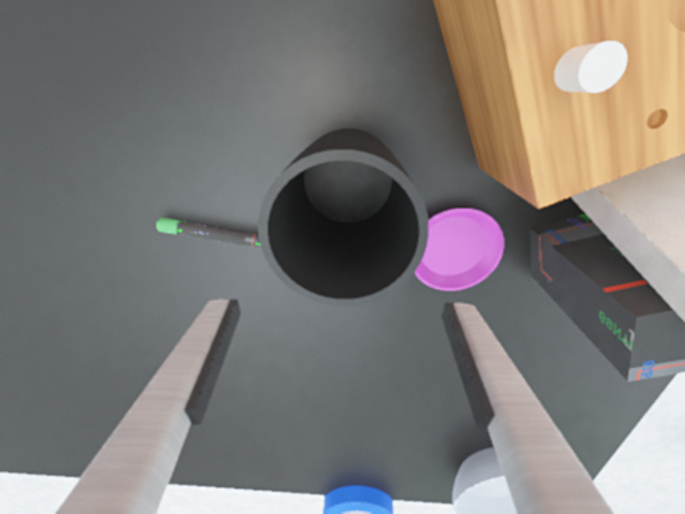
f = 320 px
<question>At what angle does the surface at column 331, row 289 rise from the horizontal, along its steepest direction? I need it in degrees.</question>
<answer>89 degrees</answer>
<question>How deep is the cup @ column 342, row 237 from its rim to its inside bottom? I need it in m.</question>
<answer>0.09 m</answer>
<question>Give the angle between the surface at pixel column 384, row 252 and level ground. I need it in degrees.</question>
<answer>89 degrees</answer>
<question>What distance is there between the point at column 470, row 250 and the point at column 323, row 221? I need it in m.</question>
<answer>0.11 m</answer>
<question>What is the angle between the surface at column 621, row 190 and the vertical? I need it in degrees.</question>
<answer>20 degrees</answer>
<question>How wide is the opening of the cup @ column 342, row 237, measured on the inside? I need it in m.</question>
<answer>0.06 m</answer>
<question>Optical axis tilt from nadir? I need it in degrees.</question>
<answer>29 degrees</answer>
